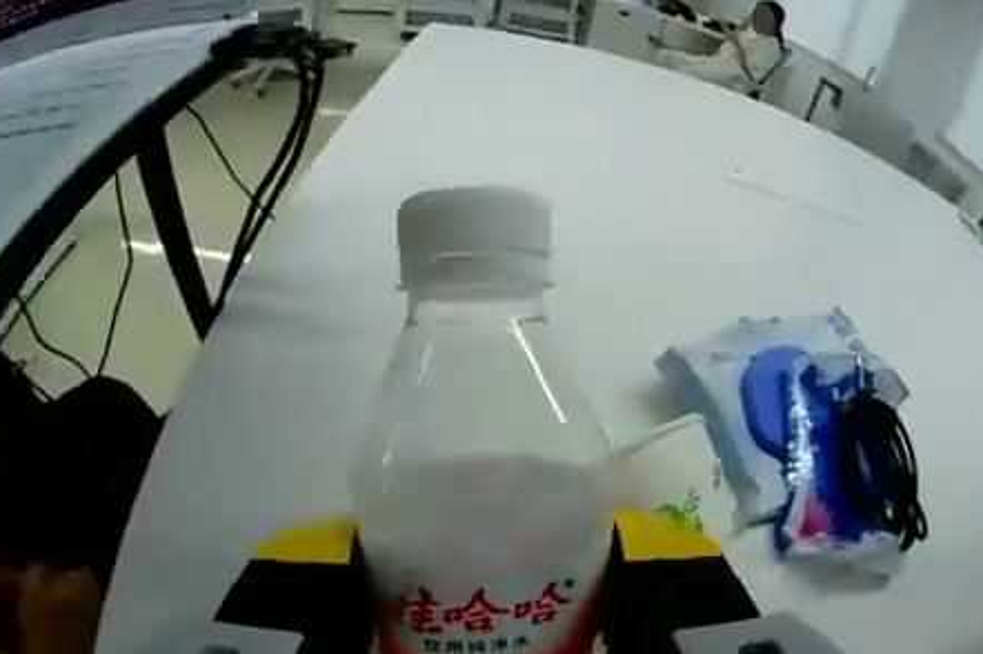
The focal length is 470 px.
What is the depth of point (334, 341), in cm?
25.0
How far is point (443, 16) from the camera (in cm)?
225.0
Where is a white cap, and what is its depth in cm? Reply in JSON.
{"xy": [463, 236], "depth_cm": 8.0}
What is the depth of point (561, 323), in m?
0.286
